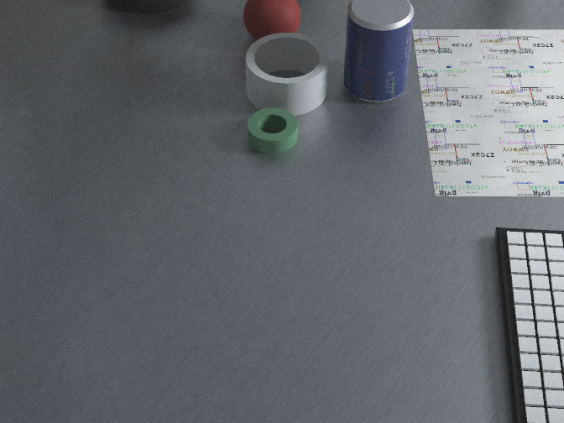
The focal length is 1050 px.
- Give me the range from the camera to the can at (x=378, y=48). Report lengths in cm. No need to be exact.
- 117 cm or so.
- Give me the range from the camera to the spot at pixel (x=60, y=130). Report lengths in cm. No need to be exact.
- 119 cm or so.
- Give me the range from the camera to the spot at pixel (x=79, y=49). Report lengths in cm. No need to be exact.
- 130 cm or so.
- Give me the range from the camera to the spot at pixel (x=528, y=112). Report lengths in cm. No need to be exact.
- 121 cm or so.
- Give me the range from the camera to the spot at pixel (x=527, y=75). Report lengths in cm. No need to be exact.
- 126 cm or so.
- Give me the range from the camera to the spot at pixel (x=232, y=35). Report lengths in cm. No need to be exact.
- 132 cm or so.
